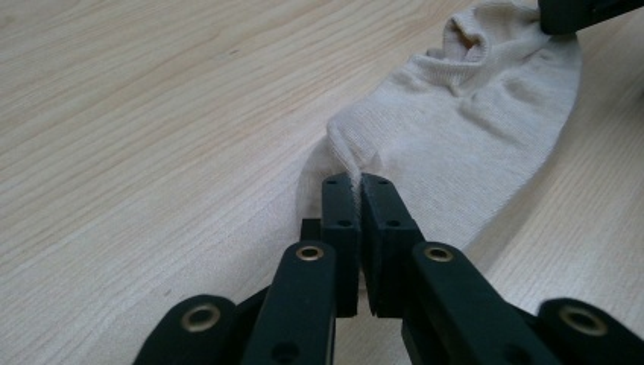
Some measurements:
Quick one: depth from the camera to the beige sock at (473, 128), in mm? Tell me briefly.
Depth: 161 millimeters.

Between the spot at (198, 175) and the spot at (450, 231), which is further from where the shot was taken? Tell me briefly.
Probably the spot at (198, 175).

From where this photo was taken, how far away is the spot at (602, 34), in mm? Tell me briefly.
About 238 millimeters from the camera.

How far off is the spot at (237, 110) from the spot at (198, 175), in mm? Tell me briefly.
Looks like 44 millimeters.

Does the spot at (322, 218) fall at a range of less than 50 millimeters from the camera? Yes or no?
no

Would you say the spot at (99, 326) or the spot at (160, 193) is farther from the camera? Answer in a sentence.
The more distant is the spot at (160, 193).

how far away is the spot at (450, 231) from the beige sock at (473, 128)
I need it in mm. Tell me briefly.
Straight line: 68 millimeters.

